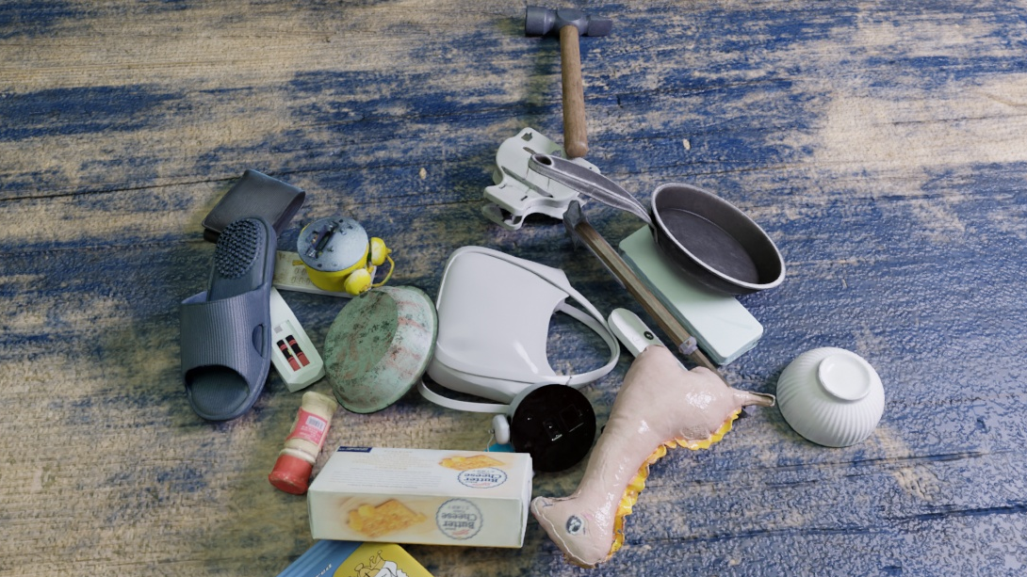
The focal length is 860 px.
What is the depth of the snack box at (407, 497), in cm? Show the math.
Endpoints: (306, 493), (529, 503)
Actual size ~ 22.2 cm
Apparent size = sqrt((529 - 306)**2 + (503 - 493)**2) = 223 px
Depth = focal length * actual size / apparent size = 860 * 22.2 / 223 = 85.6 cm
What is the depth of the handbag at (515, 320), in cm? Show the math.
Endpoints: (433, 351), (621, 351)
Actual size ~ 21.5 cm
Apparent size = 621 - 433 = 188 px
Depth = focal length * actual size / apparent size = 860 * 21.5 / 188 = 98.4 cm
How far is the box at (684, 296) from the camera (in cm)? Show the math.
Endpoints: (637, 229), (746, 352)
Actual size ~ 19.7 cm
Apparent size = sqrt((746 - 637)**2 + (352 - 229)**2) = 164 px
Depth = focal length * actual size / apparent size = 860 * 19.7 / 164 = 103.3 cm
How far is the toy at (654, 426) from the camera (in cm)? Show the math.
Endpoints: (545, 531), (717, 373)
Actual size ~ 23.8 cm
Apparent size = sqrt((717 - 545)**2 + (531 - 373)**2) = 234 px
Depth = focal length * actual size / apparent size = 860 * 23.8 / 234 = 87.5 cm
